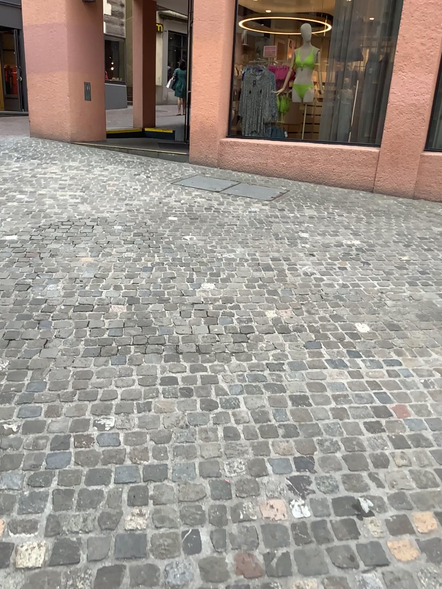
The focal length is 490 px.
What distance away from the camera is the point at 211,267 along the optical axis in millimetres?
3826

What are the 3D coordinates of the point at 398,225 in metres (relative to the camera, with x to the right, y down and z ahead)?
(1.79, -0.63, 4.91)

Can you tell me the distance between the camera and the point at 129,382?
246 cm

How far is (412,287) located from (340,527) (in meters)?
2.26

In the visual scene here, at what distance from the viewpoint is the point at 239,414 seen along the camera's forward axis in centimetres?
226

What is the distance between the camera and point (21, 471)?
73.7 inches

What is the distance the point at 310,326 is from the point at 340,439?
1001 millimetres

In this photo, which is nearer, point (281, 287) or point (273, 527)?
point (273, 527)

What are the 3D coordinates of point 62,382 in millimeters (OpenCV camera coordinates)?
(-785, 467, 2432)

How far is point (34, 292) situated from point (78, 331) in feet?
2.07

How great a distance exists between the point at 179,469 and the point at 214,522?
0.90 ft

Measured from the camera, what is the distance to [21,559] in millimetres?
1574

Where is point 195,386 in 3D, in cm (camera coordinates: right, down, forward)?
(-12, 49, 245)

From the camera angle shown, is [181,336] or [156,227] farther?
[156,227]

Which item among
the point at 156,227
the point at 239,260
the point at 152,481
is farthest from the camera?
the point at 156,227

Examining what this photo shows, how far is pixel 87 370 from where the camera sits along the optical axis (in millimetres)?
2533

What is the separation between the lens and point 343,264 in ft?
13.0

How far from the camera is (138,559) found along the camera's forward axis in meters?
1.59

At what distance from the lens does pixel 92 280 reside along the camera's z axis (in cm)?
350

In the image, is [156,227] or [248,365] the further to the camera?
[156,227]

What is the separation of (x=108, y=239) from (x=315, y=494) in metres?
3.01

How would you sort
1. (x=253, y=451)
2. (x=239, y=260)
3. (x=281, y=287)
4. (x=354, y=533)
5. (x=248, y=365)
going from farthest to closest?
(x=239, y=260) → (x=281, y=287) → (x=248, y=365) → (x=253, y=451) → (x=354, y=533)

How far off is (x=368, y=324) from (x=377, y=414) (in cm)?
89
